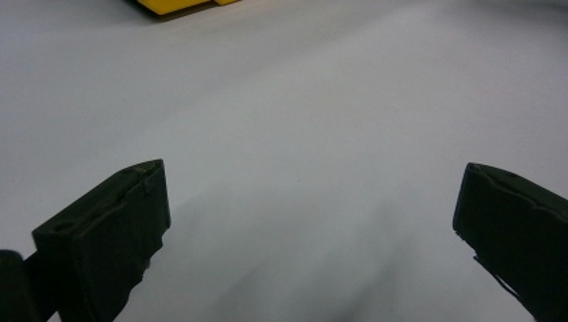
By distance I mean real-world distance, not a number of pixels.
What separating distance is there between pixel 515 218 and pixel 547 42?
339mm

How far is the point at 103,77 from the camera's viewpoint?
0.21 m

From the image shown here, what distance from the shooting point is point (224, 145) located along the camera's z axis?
0.572 ft

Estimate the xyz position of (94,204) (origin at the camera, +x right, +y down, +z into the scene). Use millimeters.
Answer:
(-42, 10, 63)

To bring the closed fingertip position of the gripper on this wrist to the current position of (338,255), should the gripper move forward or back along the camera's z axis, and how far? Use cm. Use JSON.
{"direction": "forward", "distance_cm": 2.2}

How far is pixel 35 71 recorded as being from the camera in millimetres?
208

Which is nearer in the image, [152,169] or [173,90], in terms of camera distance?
[152,169]

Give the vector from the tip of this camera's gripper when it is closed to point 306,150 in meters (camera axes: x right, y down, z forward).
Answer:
(0.004, -0.014, 0.063)

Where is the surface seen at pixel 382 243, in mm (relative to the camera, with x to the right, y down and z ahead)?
(48, 40, 141)

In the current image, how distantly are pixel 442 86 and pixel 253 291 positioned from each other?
21.0cm

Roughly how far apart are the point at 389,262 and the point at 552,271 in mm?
77

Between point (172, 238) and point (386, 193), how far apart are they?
0.369 feet

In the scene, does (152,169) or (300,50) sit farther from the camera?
(300,50)

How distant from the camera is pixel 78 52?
0.23 meters

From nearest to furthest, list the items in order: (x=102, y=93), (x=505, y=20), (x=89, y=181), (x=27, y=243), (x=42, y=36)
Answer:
(x=27, y=243) → (x=89, y=181) → (x=102, y=93) → (x=42, y=36) → (x=505, y=20)

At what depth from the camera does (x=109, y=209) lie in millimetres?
63

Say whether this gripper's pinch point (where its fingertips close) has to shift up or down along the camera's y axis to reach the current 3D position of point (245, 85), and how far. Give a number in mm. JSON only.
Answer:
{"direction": "up", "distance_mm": 63}

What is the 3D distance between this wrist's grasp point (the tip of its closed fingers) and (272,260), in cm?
4.4

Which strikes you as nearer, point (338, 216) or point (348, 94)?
point (338, 216)

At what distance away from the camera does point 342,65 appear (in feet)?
0.79

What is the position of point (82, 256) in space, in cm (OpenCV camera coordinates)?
(-3.9, 1.8, 5.6)

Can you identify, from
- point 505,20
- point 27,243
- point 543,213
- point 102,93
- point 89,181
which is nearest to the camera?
point 543,213

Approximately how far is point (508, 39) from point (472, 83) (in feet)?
0.36

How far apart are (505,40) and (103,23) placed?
0.39 m

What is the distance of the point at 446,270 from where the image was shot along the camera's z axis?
13.4 centimetres

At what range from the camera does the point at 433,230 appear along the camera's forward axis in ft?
0.48

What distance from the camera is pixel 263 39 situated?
258mm
